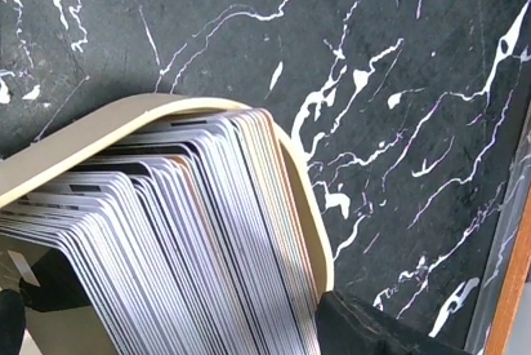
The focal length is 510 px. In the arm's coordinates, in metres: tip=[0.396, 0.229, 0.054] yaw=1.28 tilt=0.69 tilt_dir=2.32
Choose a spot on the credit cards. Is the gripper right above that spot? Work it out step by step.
Credit cards: at (186, 301)
Going straight down, the gripper lands at: (170, 298)
Offset right in the image ≈ -0.004 m
Offset up in the image ≈ 0.008 m
Image right, in the arm's axes = (cos(yaw), sin(yaw)) = (cos(1.28), sin(1.28)) = (0.287, 0.958)
Image up, in the arm's axes = (-sin(yaw), cos(yaw)) = (-0.958, 0.287)
Move = offset right × image right + offset up × image up = -0.004 × (0.287, 0.958) + 0.008 × (-0.958, 0.287) = (-0.009, -0.002) m
Target = tip + move = (0.396, 0.229) + (-0.009, -0.002) = (0.387, 0.227) m
Distance to move = √((-0.009)² + (-0.002)²) = 0.009 m
Lined up (within 0.02 m)? 0.009 < 0.02, so yes
